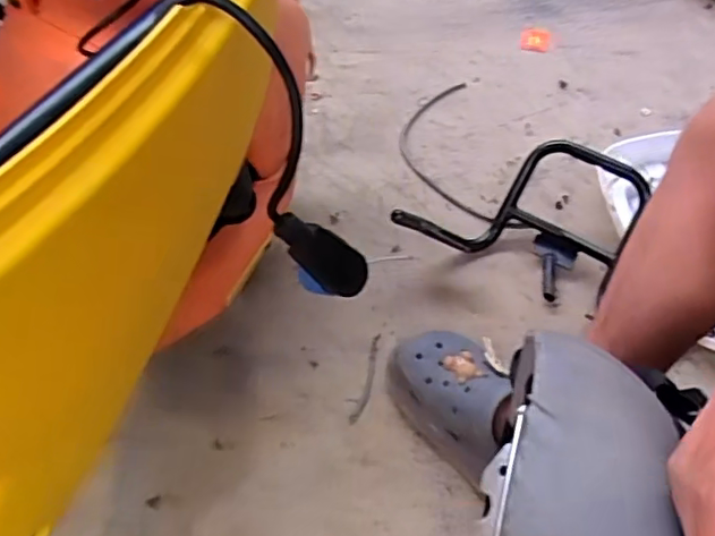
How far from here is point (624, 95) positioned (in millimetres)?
1061

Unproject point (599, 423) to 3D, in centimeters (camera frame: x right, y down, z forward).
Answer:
(12.2, 7.7, 32.6)

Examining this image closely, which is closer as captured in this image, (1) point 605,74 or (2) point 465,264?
(2) point 465,264

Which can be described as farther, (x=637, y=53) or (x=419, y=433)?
(x=637, y=53)

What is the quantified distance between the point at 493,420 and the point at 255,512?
0.854 ft

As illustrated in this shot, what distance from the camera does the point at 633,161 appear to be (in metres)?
0.931

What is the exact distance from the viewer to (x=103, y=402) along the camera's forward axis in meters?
0.459

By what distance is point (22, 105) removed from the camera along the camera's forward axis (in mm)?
469

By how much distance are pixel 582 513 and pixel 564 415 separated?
4.6 cm

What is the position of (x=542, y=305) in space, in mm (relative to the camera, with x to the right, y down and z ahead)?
(232, 45, 805)

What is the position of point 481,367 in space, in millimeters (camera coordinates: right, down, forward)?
(132, 104, 689)

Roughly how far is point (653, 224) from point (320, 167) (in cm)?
55.8

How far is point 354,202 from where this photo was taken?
36.70 inches

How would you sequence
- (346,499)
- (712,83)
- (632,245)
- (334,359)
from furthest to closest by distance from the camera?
(712,83)
(334,359)
(346,499)
(632,245)

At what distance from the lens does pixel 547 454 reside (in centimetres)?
31.8

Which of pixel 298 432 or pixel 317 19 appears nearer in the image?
pixel 298 432

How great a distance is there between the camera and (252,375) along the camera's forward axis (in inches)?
30.77

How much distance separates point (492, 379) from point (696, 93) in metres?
0.710

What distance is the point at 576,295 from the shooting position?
0.811 m

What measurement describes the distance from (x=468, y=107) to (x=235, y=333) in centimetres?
53.9

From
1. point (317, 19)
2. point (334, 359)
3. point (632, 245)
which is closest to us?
point (632, 245)

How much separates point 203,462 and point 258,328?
16.9cm

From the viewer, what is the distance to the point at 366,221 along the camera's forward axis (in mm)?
902
